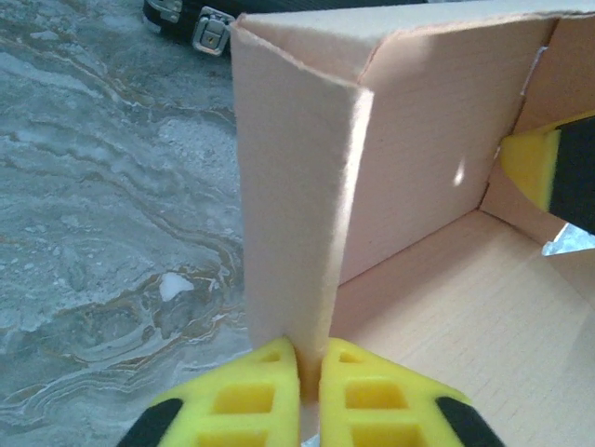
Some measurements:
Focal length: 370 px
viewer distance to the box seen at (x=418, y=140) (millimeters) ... 138
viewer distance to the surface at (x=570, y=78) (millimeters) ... 150
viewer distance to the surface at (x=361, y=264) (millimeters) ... 156
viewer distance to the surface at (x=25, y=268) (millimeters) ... 209
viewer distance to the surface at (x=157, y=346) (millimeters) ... 228
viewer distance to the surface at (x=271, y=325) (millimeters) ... 103
